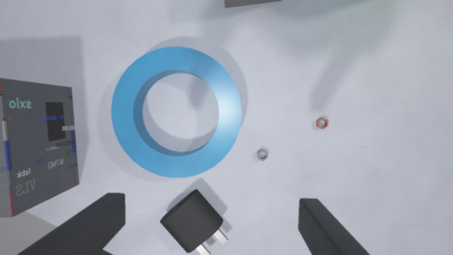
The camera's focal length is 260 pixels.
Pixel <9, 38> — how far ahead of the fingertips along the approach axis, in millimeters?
114 millimeters.
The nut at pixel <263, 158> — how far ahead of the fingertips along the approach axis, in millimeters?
108 millimeters.
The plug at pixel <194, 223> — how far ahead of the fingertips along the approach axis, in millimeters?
87 millimeters.
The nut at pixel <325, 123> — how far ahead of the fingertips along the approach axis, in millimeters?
109 millimeters.
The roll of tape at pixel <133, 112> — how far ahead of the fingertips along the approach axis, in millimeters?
89 millimeters.
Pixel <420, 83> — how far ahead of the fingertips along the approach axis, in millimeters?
111 millimeters.
